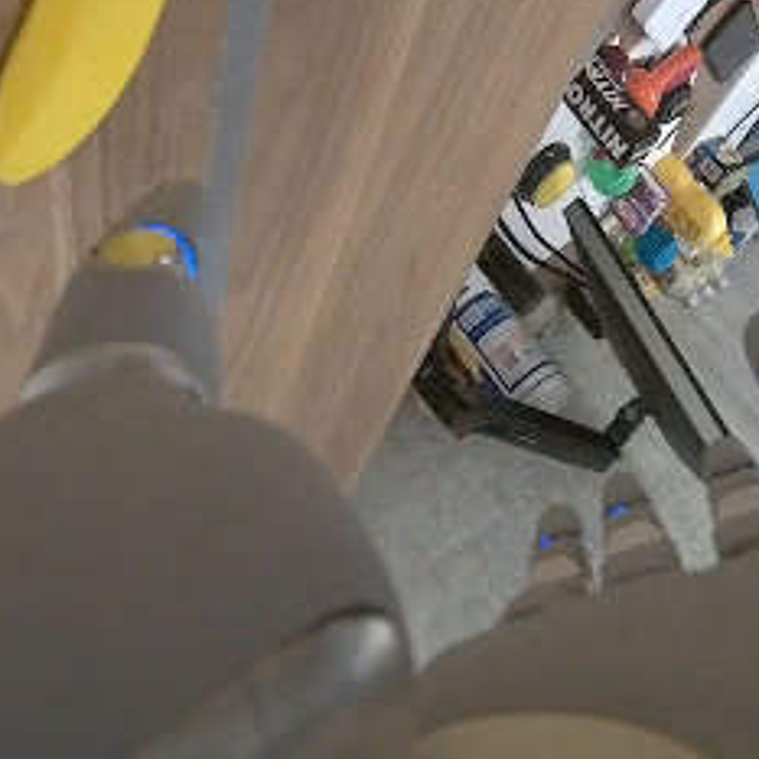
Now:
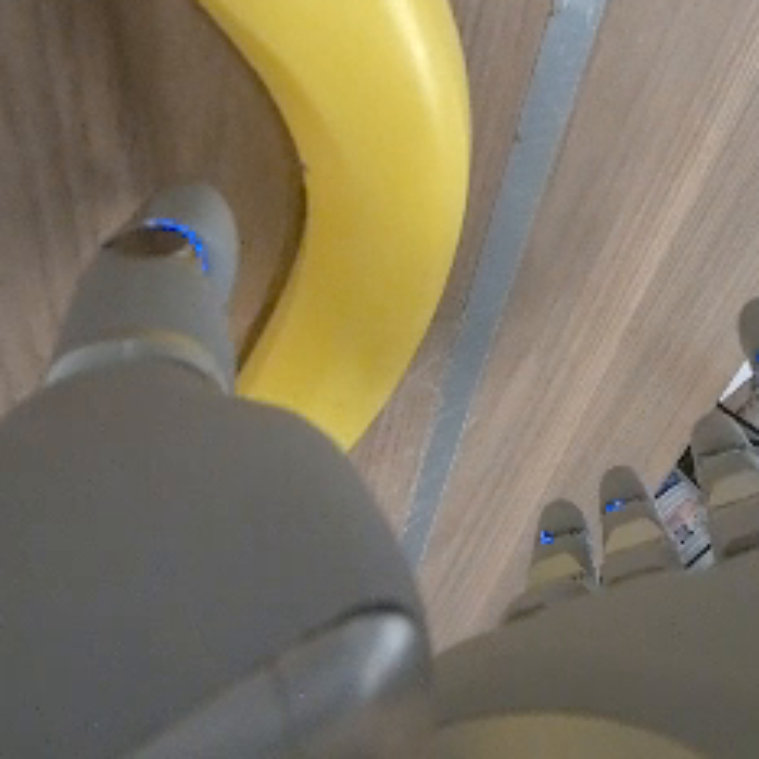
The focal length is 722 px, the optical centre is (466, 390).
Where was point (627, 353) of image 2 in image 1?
[398, 122]
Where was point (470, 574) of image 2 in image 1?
[276, 328]
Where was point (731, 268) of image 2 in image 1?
[490, 59]
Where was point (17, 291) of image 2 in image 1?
out of view
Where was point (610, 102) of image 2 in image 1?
out of view
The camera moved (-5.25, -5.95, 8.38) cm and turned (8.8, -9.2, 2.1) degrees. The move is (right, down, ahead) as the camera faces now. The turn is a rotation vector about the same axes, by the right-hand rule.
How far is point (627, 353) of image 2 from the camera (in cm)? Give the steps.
Same point in image 1: (398, 122)
Lens distortion: small, but non-square pixels can throw off triangulation
Estimated depth ≈ 35.0 cm
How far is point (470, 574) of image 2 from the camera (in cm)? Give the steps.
Same point in image 1: (276, 328)
Lens distortion: small, but non-square pixels can throw off triangulation
Estimated depth ≈ 43.4 cm
